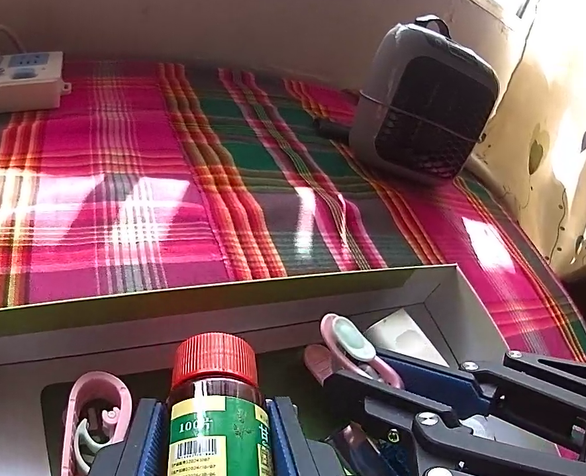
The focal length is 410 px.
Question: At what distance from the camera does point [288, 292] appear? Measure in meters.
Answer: Approximately 0.168 m.

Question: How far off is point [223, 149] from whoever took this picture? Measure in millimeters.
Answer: I'd estimate 289 mm.

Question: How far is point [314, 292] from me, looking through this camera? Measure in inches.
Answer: Around 6.9 in.

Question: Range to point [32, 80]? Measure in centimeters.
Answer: Depth: 24.4 cm.

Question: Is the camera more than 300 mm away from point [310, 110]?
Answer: Yes.

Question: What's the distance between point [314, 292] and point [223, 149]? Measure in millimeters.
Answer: It comes to 154 mm.

